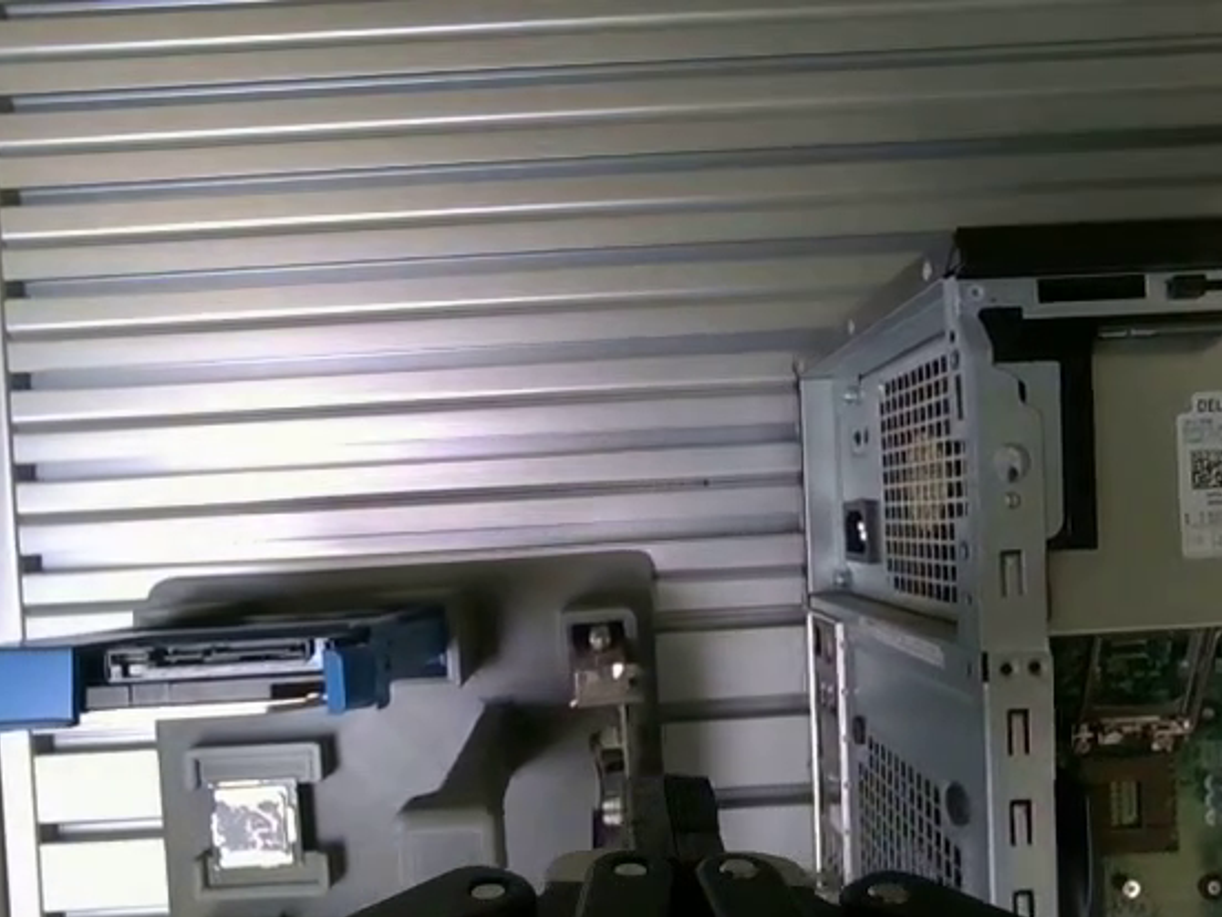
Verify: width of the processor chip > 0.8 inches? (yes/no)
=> yes
